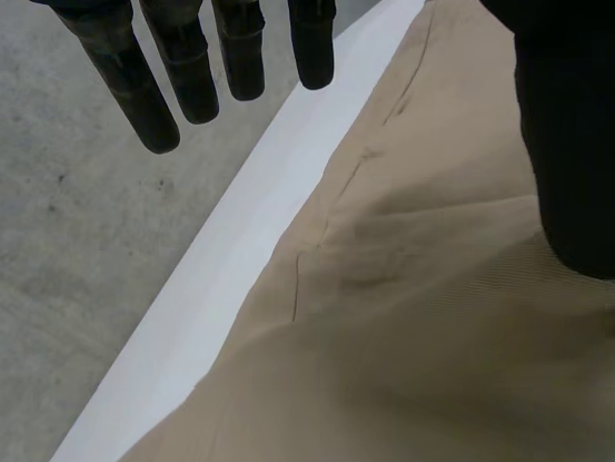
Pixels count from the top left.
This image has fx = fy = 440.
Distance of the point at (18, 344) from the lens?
0.443 metres.

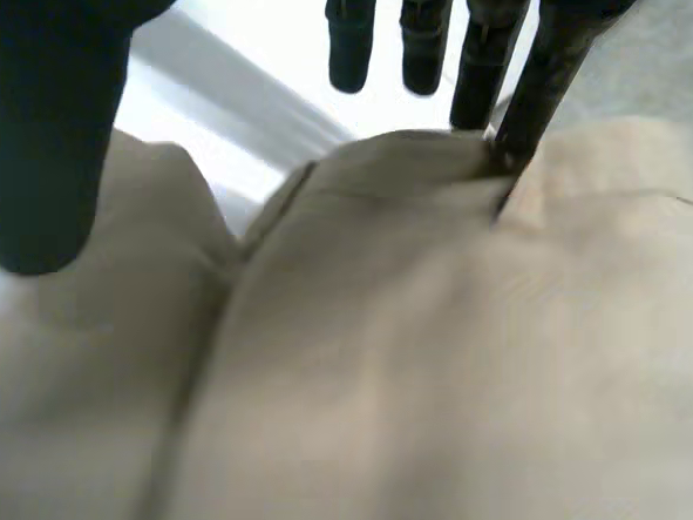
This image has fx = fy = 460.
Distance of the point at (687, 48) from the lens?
0.655 metres.

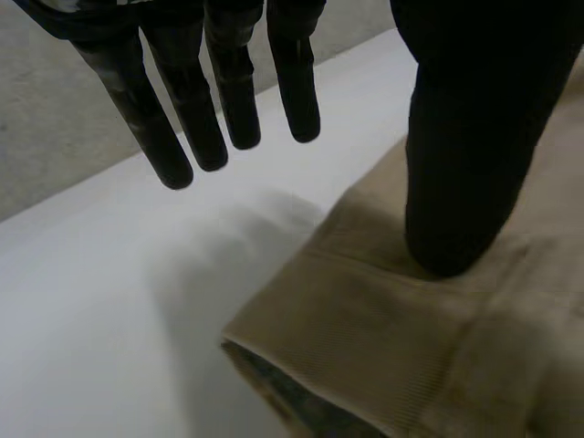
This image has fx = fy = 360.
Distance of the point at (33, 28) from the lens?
0.429 metres.

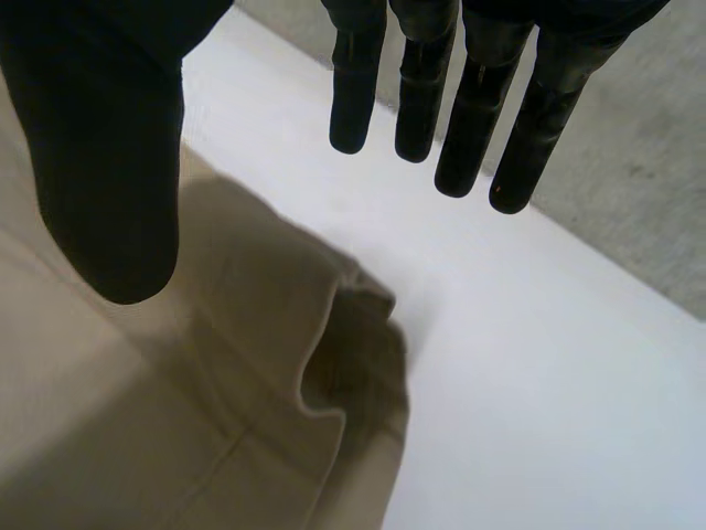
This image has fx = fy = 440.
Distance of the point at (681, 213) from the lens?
0.529 metres.

